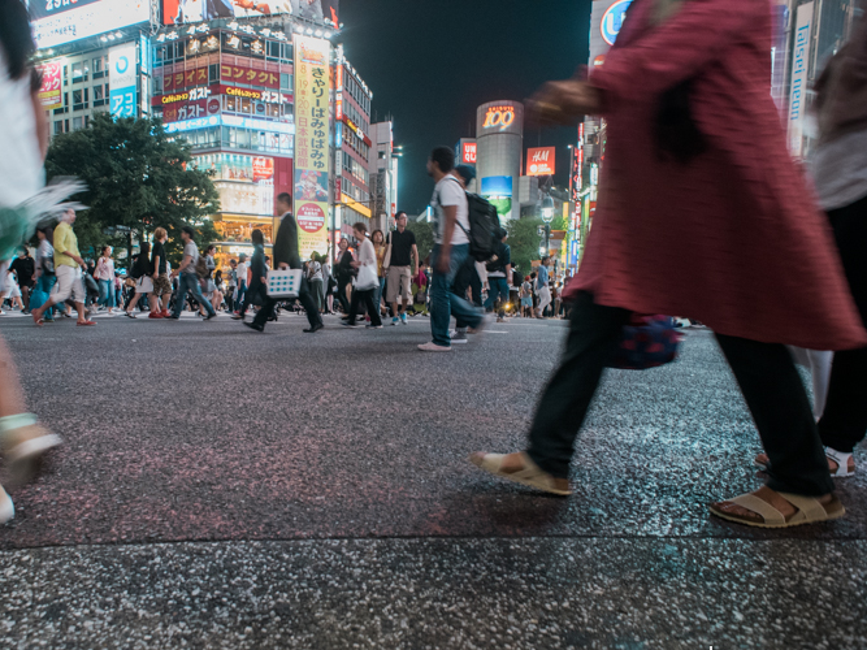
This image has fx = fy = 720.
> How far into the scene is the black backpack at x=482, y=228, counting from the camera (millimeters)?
Around 4598 millimeters
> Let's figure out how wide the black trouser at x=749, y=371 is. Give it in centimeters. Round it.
Around 41 centimeters
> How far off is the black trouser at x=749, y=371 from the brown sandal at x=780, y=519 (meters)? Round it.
Around 0.30 meters
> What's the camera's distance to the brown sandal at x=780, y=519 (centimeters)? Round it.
Around 142 centimeters
